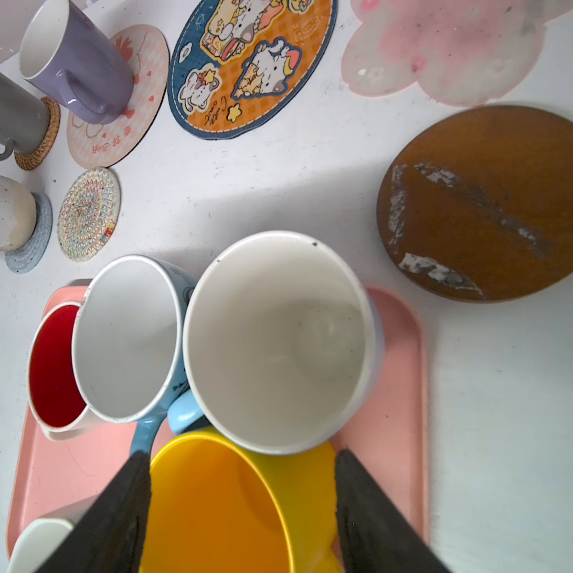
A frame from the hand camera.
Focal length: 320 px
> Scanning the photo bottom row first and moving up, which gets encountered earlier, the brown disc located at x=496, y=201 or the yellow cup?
the yellow cup
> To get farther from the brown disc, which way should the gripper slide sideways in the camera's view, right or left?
left
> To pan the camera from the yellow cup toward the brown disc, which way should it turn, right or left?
right
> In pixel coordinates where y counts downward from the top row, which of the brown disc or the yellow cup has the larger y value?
the yellow cup
